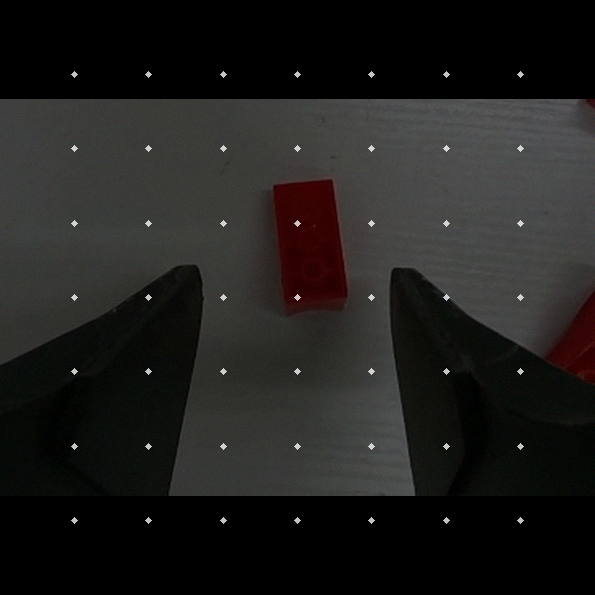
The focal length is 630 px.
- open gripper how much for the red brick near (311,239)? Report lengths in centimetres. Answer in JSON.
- {"answer_cm": 1.6}
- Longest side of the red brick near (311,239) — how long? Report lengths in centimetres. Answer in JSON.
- {"answer_cm": 3.3}
